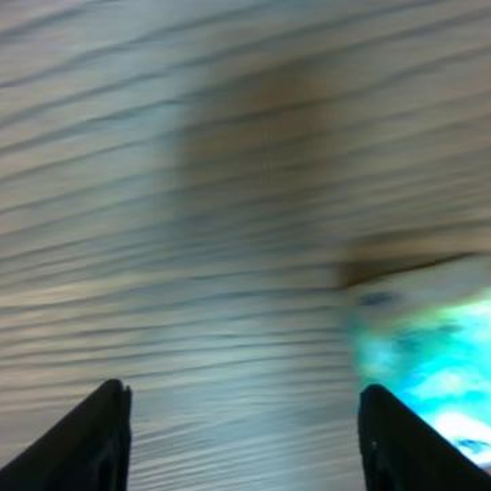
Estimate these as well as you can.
jaw tips to the pale green packet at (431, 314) forward along the gripper's pointing direction (centimeters): 5
hand lateral shift for the pale green packet (centimeters; use signs: + is right): +6
